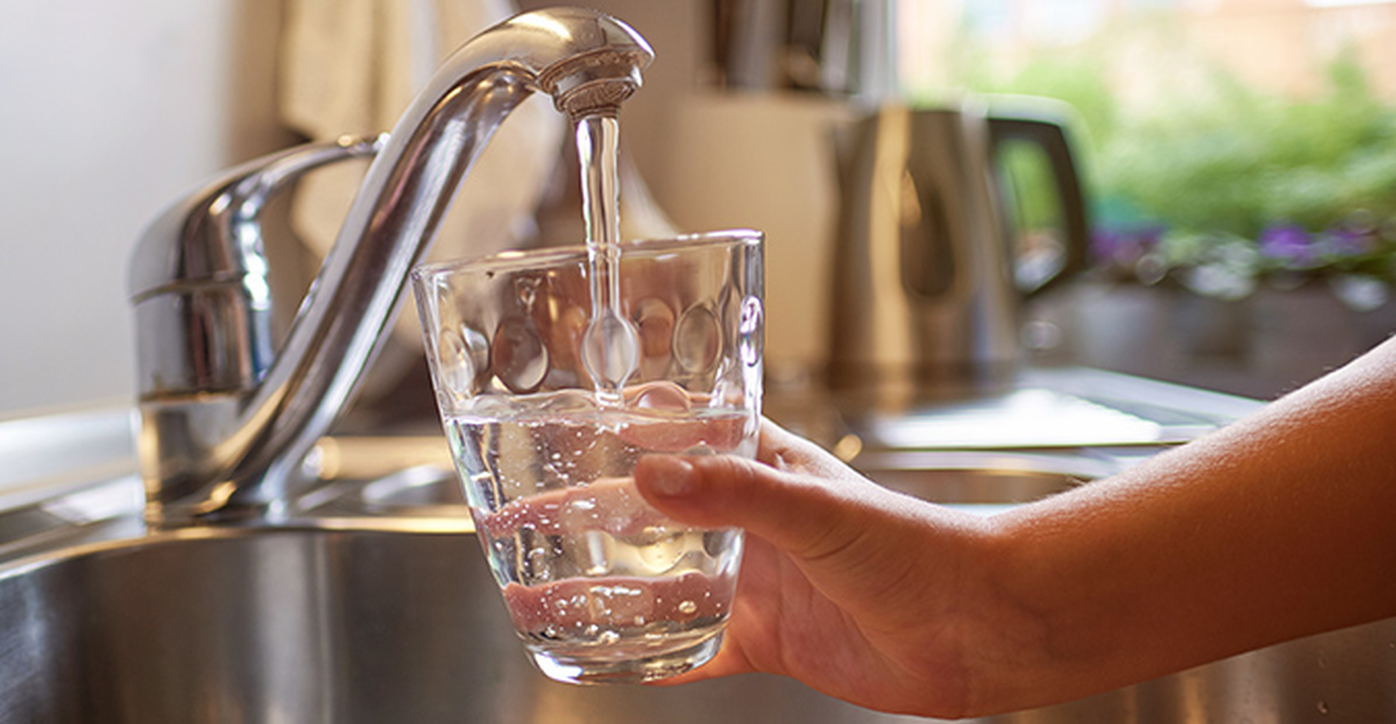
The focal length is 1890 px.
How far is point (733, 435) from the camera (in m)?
0.434
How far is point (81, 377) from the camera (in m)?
0.705
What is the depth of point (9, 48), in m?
0.647
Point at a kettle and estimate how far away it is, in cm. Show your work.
Location: (939, 249)
Edge pixels: (886, 406), (993, 108)
Size in the image = √((993 - 886)² + (406 - 108)²) = 317 px
Physical size ≈ 20.8 cm
Depth = focal length × physical size / size in the image = 1890 × 20.8 / 317 = 124.0 cm
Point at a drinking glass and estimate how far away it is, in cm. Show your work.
Location: (590, 435)
Edge pixels: (590, 249), (611, 679)
Size in the image = √((611 - 590)² + (679 - 249)²) = 431 px
Physical size ≈ 9.9 cm
Depth = focal length × physical size / size in the image = 1890 × 9.9 / 431 = 43.4 cm
